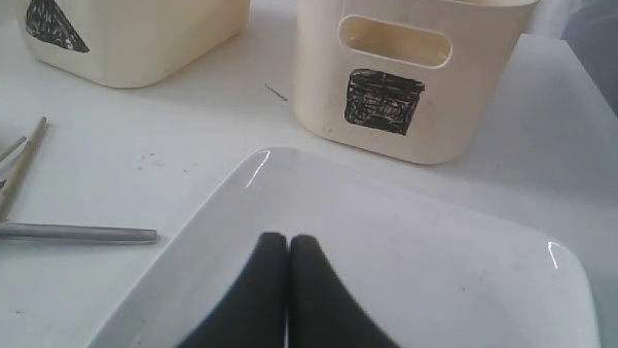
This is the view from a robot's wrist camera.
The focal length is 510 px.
side offset the plate at (423, 267) ... 9.1 centimetres right
the plate at (423, 267) camera distance ... 33.4 centimetres
